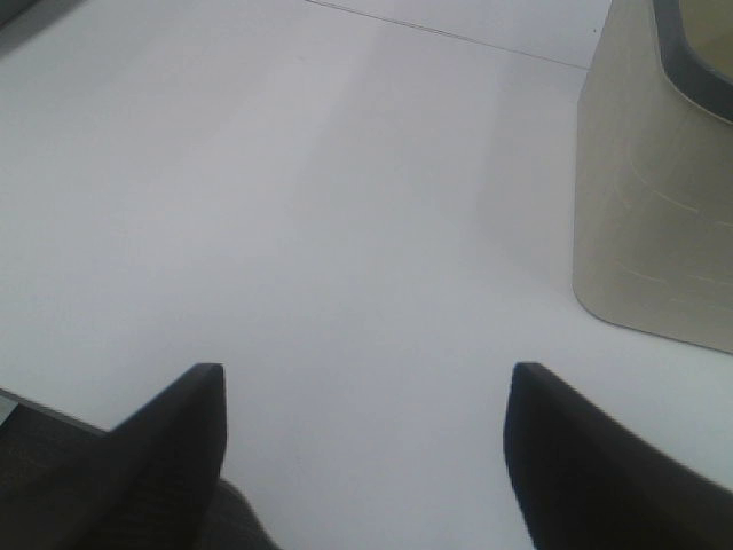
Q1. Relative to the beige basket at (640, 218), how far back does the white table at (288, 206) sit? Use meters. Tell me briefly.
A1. Roughly 0.130 m.

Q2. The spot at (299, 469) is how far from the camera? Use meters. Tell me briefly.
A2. Estimated at 0.347 m.

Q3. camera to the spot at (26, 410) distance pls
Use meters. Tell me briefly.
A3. 0.359 m.

